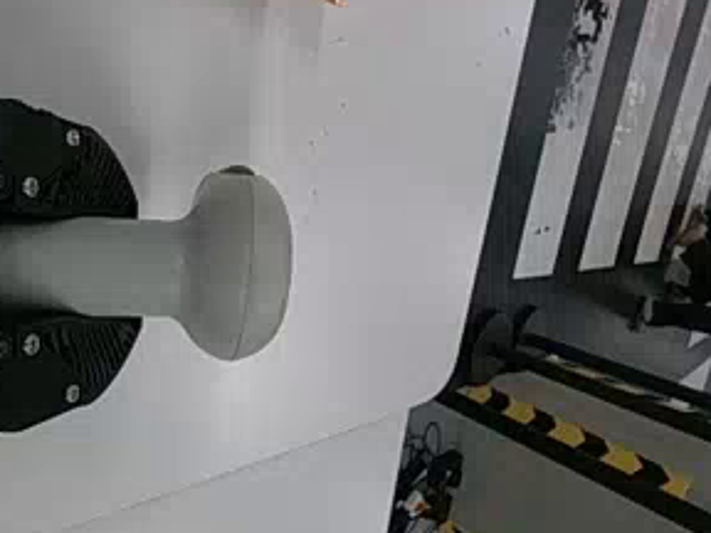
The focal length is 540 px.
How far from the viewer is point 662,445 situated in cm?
211.9

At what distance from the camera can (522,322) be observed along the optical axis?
2535 mm

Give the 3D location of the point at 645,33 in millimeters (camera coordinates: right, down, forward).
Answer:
(1397, -1134, 2711)

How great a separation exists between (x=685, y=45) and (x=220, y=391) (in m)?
3.72

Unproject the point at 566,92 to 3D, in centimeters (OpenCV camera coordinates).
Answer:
(85.2, -71.0, 225.6)

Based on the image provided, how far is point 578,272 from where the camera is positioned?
2920 millimetres

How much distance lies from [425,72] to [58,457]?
321 mm

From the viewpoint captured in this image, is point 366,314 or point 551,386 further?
point 551,386

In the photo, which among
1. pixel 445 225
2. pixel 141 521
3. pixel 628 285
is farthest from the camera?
pixel 628 285

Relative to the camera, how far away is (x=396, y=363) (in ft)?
1.45

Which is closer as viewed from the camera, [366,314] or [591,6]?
[366,314]

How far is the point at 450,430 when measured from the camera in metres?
2.29

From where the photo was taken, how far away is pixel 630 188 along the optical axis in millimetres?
3154

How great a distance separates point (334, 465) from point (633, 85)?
290.2 cm

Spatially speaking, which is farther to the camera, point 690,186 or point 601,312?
point 690,186

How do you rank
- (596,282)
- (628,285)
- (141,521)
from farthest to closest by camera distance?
(628,285), (596,282), (141,521)

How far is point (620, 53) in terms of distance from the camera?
255.0 centimetres

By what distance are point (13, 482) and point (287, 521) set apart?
248 mm

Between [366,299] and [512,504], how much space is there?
2.13 m

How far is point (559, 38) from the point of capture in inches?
82.61

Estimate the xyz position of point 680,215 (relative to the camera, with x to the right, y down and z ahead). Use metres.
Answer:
(2.366, -0.373, 4.140)

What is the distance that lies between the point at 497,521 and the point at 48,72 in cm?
243.4

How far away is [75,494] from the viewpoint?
256 millimetres
